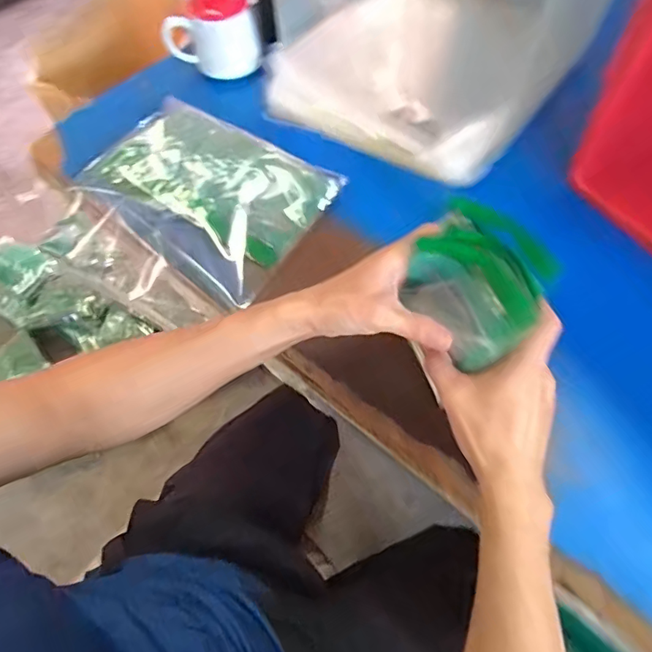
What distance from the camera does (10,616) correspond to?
0.26 metres

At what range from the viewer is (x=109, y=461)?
3.961 ft

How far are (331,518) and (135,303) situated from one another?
73.6 cm

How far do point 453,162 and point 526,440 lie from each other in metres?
0.38

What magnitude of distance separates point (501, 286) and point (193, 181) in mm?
414

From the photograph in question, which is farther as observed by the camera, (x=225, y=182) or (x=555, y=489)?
(x=555, y=489)

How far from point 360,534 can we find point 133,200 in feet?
2.95

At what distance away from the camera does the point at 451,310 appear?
39.3cm

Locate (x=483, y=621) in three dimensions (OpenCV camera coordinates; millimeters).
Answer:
(107, 201, 332)

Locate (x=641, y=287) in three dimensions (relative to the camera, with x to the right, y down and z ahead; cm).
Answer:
(42.8, -5.3, 66.1)

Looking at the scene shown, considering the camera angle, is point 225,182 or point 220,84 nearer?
point 225,182

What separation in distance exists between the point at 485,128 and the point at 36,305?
124.8 centimetres

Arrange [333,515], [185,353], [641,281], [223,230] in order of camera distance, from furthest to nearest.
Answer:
[333,515], [641,281], [223,230], [185,353]

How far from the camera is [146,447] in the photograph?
1.23 m

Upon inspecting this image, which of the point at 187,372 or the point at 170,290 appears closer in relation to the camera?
the point at 187,372

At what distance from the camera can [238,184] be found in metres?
0.60

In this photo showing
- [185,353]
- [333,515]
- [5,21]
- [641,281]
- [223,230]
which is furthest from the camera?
[5,21]

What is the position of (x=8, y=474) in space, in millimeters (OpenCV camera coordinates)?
(-243, 114, 372)

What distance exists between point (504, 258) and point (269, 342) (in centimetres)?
20.0

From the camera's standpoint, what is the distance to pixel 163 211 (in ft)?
1.94

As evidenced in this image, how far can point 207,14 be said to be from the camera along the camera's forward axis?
65.4 centimetres

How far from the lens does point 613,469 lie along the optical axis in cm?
64.9

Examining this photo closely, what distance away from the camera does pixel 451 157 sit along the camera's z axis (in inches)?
23.59
